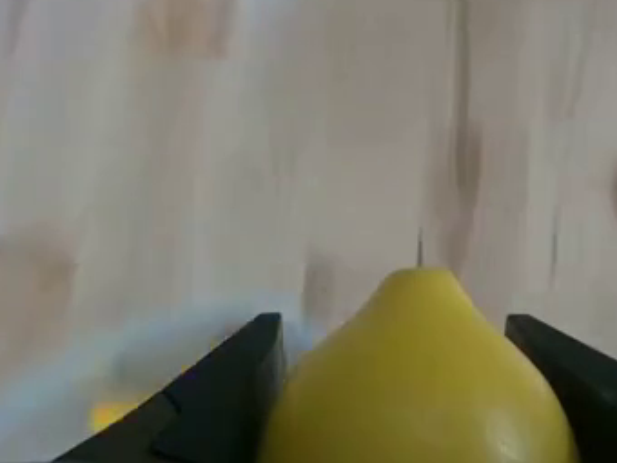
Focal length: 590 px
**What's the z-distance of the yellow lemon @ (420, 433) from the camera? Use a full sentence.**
In camera coordinates, the yellow lemon @ (420, 433) has a depth of 68 mm.

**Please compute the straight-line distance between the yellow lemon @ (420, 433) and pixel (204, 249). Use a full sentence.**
The distance of the yellow lemon @ (420, 433) from pixel (204, 249) is about 183 mm.

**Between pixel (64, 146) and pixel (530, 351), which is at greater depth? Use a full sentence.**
Seen from the camera, of pixel (64, 146) and pixel (530, 351) the further one is pixel (64, 146).

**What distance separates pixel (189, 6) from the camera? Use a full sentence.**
The range from the camera to pixel (189, 6) is 270 mm.

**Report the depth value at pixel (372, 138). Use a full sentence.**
The distance from the camera to pixel (372, 138) is 254 mm.

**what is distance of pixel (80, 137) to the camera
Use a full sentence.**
The camera is separated from pixel (80, 137) by 255 mm.

